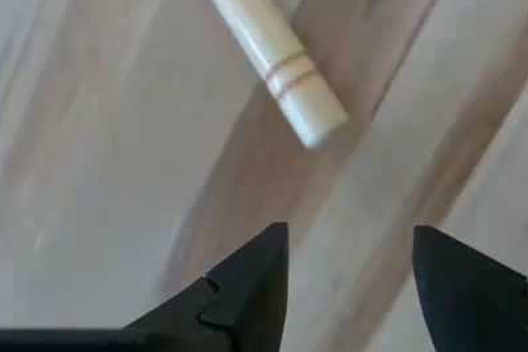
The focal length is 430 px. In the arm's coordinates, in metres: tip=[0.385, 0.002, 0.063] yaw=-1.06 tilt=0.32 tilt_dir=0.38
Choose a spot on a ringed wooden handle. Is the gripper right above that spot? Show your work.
Ringed wooden handle: at (258, 40)
Where the gripper would land: (331, 219)
Gap right in the picture ≈ -0.026 m
Gap up in the picture ≈ 0.063 m
Picture right, in the arm's axes = (cos(yaw), sin(yaw)) = (cos(-1.06), sin(-1.06)) = (0.489, -0.872)
Picture up, in the arm's axes = (-sin(yaw), cos(yaw)) = (0.872, 0.489)
Move = gap right × picture right + gap up × picture up = -0.026 × (0.489, -0.872) + 0.063 × (0.872, 0.489) = (0.042, 0.053) m
Goal = tip + move = (0.385, 0.002) + (0.042, 0.053) = (0.427, 0.055) m
Length of the move = √(0.042² + 0.053²) = 0.068 m
Lined up (within 0.02 m)? 0.068 ≥ 0.02, so no
